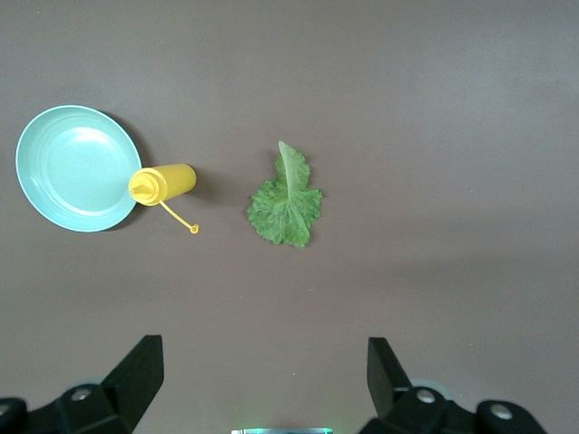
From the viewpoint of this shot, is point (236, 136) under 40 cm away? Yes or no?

No.

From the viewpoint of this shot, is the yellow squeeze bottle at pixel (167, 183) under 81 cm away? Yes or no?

Yes.

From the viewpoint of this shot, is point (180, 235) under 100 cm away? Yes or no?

Yes.

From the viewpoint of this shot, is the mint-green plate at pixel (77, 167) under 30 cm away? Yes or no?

No.

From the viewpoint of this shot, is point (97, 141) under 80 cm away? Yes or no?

Yes.

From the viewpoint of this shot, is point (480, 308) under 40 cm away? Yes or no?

No.

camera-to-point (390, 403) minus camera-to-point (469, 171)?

Approx. -45.1 cm.

